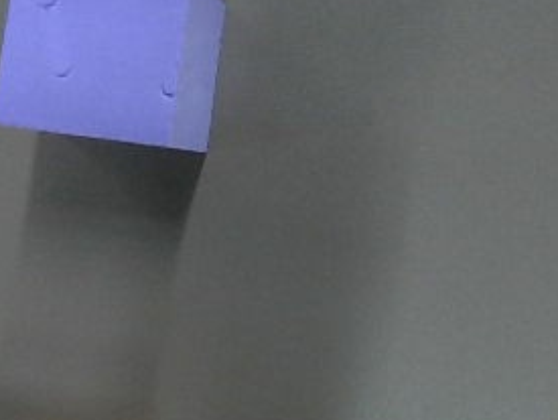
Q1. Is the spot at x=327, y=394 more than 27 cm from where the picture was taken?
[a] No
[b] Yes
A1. [b] Yes

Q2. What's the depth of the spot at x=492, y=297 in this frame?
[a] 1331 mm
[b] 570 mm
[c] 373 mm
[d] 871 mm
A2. [c] 373 mm

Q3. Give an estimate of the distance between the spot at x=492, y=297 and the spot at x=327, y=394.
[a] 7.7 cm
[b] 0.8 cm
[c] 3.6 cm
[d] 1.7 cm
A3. [a] 7.7 cm

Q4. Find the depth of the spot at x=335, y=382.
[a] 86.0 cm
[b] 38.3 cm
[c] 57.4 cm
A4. [b] 38.3 cm

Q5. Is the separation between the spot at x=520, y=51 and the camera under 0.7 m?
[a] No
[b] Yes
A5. [b] Yes

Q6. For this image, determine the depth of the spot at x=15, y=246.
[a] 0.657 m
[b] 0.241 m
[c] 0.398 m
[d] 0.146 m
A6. [c] 0.398 m

